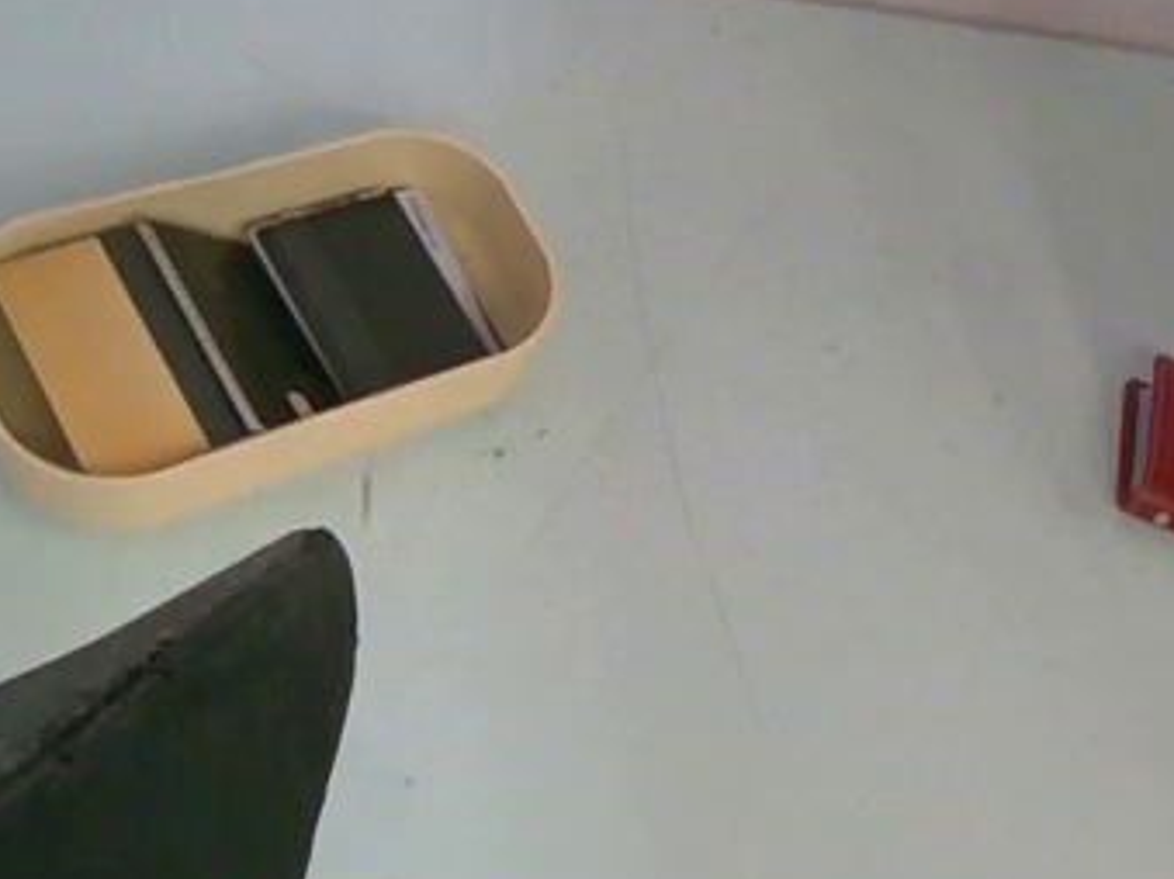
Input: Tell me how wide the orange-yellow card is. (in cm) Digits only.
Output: 3.5
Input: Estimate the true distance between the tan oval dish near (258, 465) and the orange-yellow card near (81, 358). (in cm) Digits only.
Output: 6.1
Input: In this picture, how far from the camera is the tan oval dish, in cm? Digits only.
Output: 46.8
